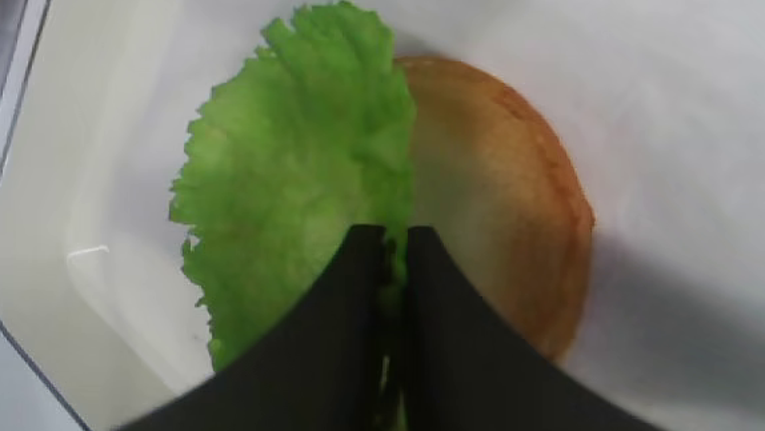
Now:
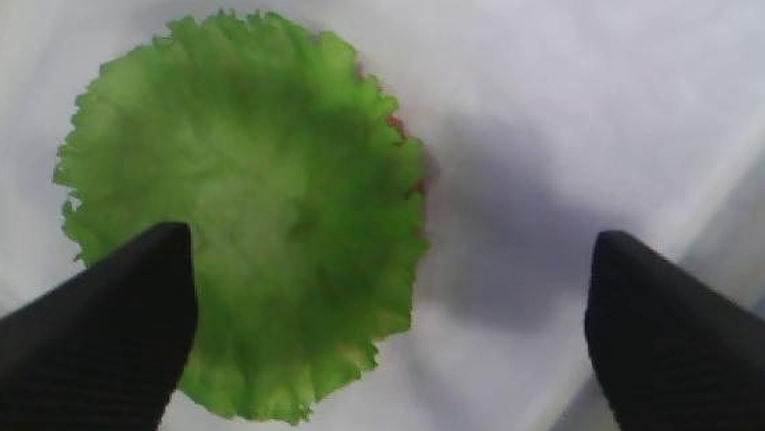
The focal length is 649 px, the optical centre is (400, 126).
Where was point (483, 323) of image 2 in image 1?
[683, 395]
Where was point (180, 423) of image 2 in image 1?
out of view
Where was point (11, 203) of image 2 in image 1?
[134, 241]
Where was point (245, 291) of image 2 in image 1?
hidden
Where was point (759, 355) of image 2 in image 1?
on the gripper
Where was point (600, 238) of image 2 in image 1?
on the gripper
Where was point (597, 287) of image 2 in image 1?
on the gripper
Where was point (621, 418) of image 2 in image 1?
on the gripper
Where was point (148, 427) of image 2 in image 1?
on the gripper
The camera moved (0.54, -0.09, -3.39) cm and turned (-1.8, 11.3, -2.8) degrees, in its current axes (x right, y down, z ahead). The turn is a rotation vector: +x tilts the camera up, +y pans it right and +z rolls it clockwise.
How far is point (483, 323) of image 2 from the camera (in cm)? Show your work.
In image 1: (683, 395)
Lens distortion: small
Corrected for the turn = (683, 395) rotated by (1.8, -11.3, 2.8) degrees = (527, 366)
Parallax in x = 527 - 483 = 44 px
Pixels from centre = 527 - 400 = 127 px
Depth = (focal length × move right - pixels from centre × move ahead) / parallax = (649 × 0.54 - 127 × (-3.39)) / 44 = (350.46 - (-430.53)) / 44 = 780.99 / 44 = 17.7 cm
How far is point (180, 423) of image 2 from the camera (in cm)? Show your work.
In image 1: out of view, so can't triangulate
Depth by eye ≈ 22.0 cm
